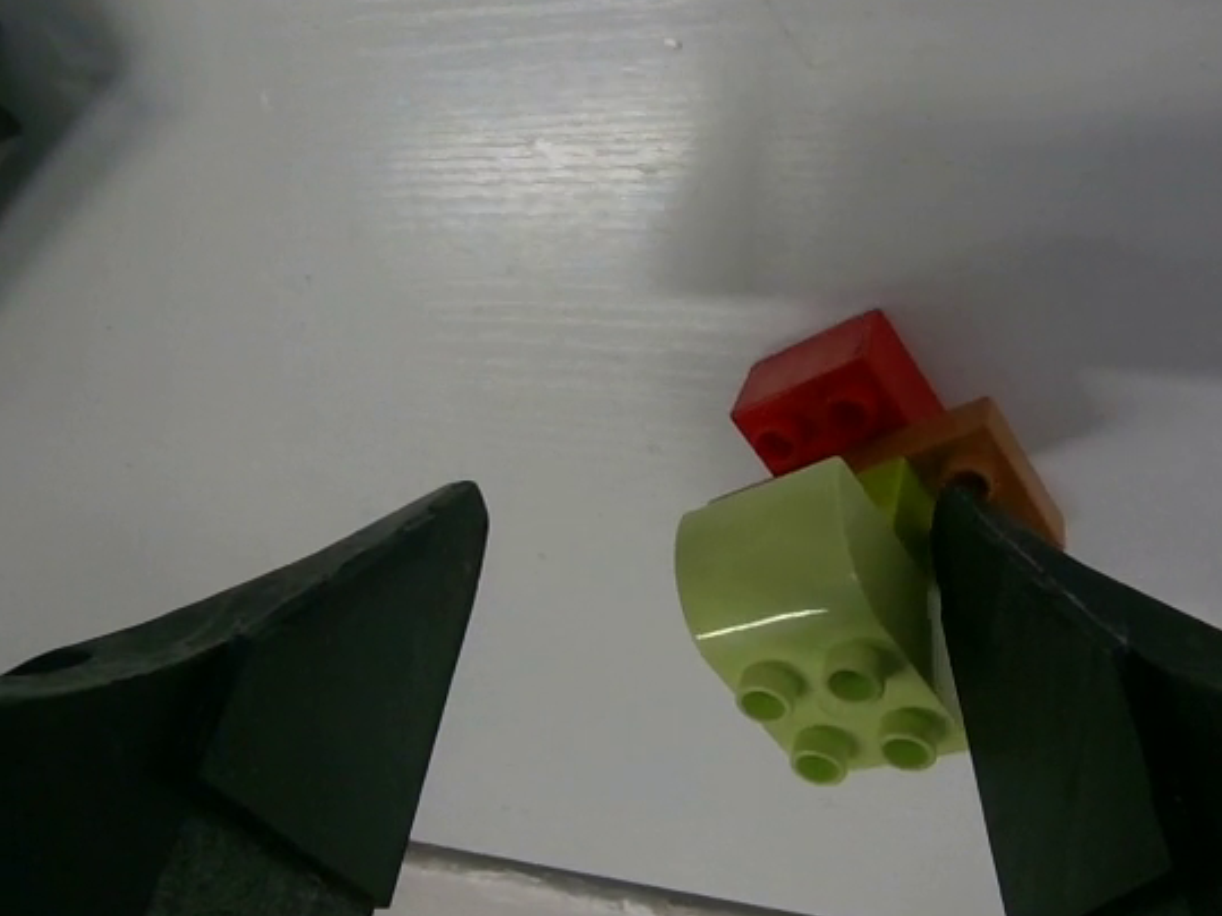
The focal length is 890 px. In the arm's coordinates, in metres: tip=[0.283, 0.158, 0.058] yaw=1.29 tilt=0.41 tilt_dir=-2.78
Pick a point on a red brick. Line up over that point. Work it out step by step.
Red brick: pixel (837, 391)
Where the gripper would land: (704, 507)
Error right in the image ≈ 0.017 m
Error up in the image ≈ 0.008 m
Image right, in the arm's axes = (cos(yaw), sin(yaw)) = (cos(1.29), sin(1.29)) = (0.277, 0.961)
Image up, in the arm's axes = (-sin(yaw), cos(yaw)) = (-0.961, 0.277)
Move = error right × image right + error up × image up = 0.017 × (0.277, 0.961) + 0.008 × (-0.961, 0.277) = (-0.003, 0.019) m
Target = tip + move = (0.283, 0.158) + (-0.003, 0.019) = (0.280, 0.177) m
Length of the move = √((-0.003)² + 0.019²) = 0.019 m
Already lined up (within 0.02 m)? 0.019 < 0.02, so yes
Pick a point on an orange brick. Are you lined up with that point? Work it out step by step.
Orange brick: pixel (985, 461)
Where the gripper would land: (704, 507)
Error right in the image ≈ 0.044 m
Error up in the image ≈ 0.002 m
Image right, in the arm's axes = (cos(yaw), sin(yaw)) = (cos(1.29), sin(1.29)) = (0.277, 0.961)
Image up, in the arm's axes = (-sin(yaw), cos(yaw)) = (-0.961, 0.277)
Move = error right × image right + error up × image up = 0.044 × (0.277, 0.961) + 0.002 × (-0.961, 0.277) = (0.010, 0.043) m
Target = tip + move = (0.283, 0.158) + (0.010, 0.043) = (0.293, 0.201) m
Length of the move = √(0.010² + 0.043²) = 0.044 m
Lined up (within 0.02 m)? 0.044 ≥ 0.02, so no
